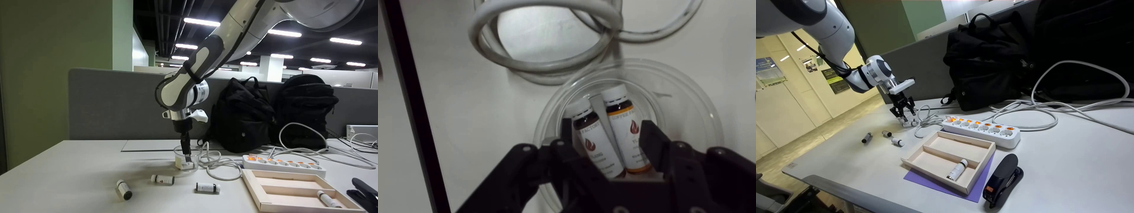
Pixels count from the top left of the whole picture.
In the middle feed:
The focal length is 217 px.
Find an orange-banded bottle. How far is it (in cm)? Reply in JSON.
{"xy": [626, 130], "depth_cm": 17.8}
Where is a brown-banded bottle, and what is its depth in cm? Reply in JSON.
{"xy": [598, 145], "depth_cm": 18.0}
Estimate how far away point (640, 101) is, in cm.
20.4
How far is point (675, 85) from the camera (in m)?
0.202
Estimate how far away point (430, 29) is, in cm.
20.3
